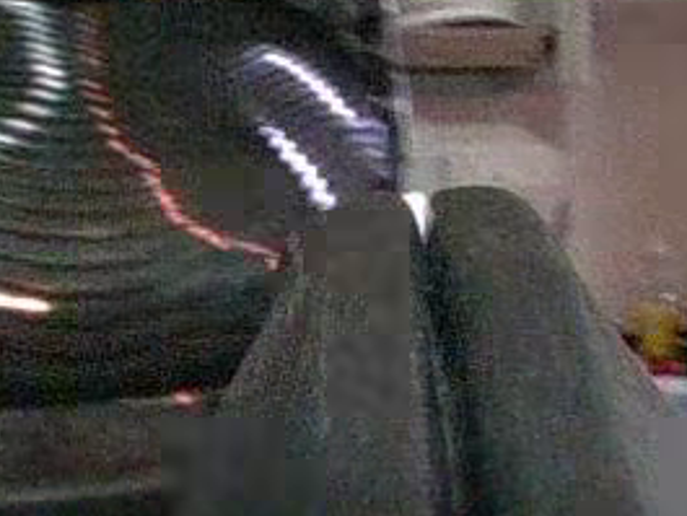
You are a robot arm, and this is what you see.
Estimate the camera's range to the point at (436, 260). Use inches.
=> 3.3 in
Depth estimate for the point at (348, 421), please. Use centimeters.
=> 6.6 cm
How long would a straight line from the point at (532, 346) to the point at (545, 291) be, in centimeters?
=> 0.6 cm
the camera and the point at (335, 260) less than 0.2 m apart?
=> Yep
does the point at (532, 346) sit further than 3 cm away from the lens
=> Yep
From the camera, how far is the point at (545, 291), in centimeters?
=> 7.5 cm
